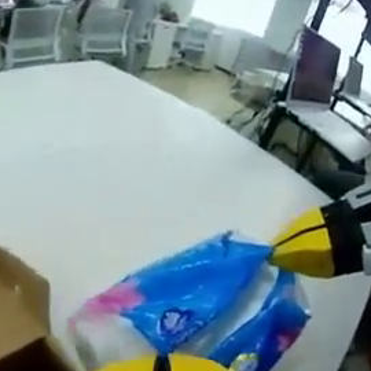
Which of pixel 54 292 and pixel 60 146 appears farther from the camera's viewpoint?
pixel 60 146

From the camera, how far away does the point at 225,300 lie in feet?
0.459

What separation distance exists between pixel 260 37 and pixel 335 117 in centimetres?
409.1

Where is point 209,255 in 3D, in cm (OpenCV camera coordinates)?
(1.5, 4.1, 16.8)

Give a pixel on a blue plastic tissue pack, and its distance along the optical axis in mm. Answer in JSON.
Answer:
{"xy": [194, 304], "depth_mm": 133}

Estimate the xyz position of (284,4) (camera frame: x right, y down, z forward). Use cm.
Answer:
(162.7, -295.1, 382.5)

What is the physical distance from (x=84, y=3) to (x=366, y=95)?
3.848 m

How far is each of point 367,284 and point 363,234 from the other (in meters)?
0.397

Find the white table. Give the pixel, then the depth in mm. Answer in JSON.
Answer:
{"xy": [56, 146], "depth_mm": 515}

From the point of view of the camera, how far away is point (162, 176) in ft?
1.706

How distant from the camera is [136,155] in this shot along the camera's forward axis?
55.2 centimetres

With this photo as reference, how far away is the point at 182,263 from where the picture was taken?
0.156 m

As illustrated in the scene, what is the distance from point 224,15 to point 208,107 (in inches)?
98.63

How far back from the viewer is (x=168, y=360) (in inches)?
3.75

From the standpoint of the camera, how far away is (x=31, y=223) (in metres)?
0.352

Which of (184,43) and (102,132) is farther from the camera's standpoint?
(184,43)

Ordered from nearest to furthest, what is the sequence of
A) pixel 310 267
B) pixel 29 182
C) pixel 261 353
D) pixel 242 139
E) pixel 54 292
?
pixel 261 353
pixel 310 267
pixel 54 292
pixel 29 182
pixel 242 139

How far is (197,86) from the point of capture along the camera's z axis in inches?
147.49

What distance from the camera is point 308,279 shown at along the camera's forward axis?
408 millimetres
